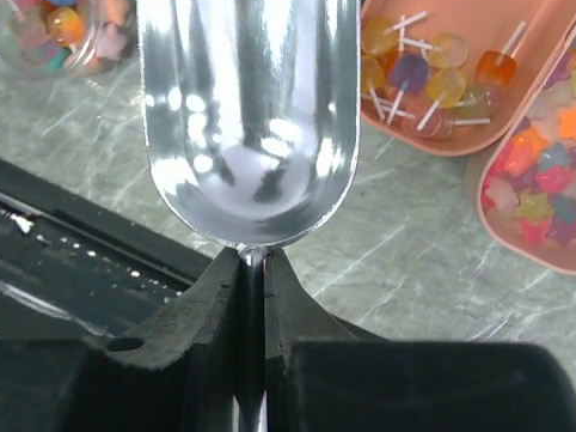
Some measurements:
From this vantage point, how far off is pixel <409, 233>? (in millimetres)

That's 330 millimetres.

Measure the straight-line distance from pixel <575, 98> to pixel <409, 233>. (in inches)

~5.1 inches

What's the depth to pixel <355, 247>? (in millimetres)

Maybe 338 millimetres.

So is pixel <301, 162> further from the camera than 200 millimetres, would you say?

Nope.

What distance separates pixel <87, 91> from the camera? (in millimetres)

Its depth is about 326 millimetres.

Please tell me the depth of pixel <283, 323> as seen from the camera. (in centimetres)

Estimated at 8.6 centimetres.

